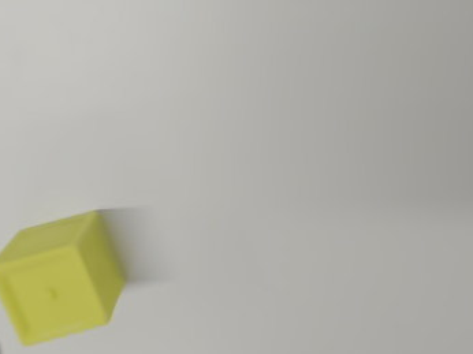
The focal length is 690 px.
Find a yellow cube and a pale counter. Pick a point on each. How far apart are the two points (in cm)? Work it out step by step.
Yellow cube: at (56, 279), depth ≈ 40.5 cm
Pale counter: at (377, 52), depth ≈ 41.5 cm
Offset across the image ≈ 23.2 cm
Depth offset = 41.5 - 40.5 = 1.0 cm
Total distance = sqrt(offset across the image^2 + depth offset^2) = sqrt(23.2^2 + 1.0^2) = 23.2 cm
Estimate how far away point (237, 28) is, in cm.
41.0
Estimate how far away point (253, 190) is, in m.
0.44
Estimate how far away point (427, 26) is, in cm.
41.1
